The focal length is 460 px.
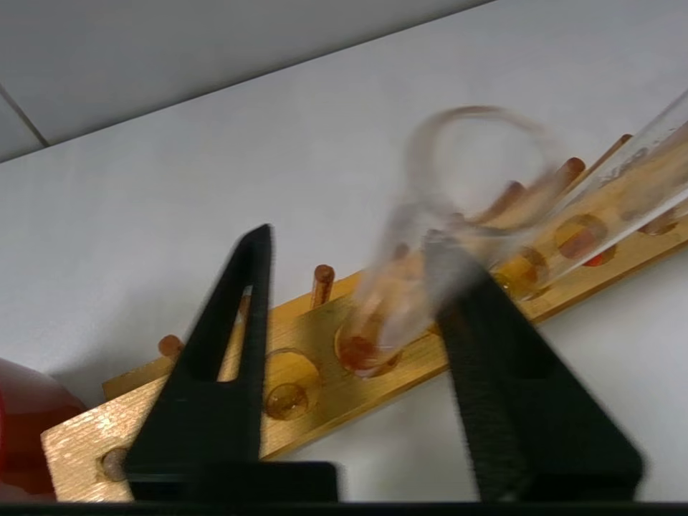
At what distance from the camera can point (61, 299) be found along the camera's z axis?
23.6 cm

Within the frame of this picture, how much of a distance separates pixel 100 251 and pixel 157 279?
38 mm

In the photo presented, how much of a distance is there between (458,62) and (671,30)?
0.167 m

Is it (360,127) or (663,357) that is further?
(360,127)

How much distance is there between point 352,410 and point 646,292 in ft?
0.677

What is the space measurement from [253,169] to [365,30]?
0.435 ft

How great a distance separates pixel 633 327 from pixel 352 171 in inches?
6.92

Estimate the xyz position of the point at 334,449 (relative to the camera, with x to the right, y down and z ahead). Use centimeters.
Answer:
(-0.5, 9.0, 21.8)

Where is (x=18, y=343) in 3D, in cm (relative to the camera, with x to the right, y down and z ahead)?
(-16.7, 4.4, 22.5)

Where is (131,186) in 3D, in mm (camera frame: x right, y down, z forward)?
(-127, -43, 267)

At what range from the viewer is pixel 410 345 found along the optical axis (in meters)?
0.151

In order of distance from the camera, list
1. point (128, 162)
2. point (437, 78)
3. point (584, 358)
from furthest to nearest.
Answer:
point (437, 78)
point (128, 162)
point (584, 358)

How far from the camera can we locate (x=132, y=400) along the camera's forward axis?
13.6cm

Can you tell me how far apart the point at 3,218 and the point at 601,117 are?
1.241ft

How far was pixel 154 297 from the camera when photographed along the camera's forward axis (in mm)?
241

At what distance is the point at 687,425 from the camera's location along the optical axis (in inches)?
9.33

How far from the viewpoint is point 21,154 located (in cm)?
27.2

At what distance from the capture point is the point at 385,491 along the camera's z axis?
0.700 feet

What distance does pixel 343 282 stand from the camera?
9.42 inches

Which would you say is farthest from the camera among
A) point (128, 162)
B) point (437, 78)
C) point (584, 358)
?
point (437, 78)

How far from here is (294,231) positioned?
263 millimetres

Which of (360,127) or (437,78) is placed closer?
(360,127)

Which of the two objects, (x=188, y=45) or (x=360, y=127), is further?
(x=360, y=127)
